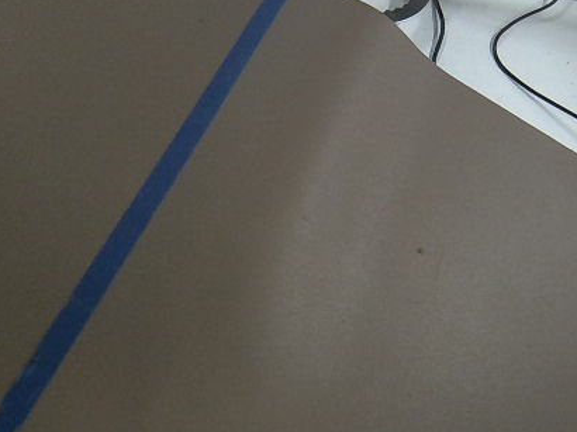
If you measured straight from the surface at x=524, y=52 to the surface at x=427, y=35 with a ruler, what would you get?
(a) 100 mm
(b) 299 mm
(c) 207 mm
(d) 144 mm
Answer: a
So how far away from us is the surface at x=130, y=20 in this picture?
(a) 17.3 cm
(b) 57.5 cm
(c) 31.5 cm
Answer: c
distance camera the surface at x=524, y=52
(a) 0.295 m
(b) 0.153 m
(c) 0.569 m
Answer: c
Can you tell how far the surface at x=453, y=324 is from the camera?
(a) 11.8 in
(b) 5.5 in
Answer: a
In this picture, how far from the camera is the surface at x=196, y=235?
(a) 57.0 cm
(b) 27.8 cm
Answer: b
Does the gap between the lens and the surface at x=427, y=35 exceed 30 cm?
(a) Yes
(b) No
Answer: a
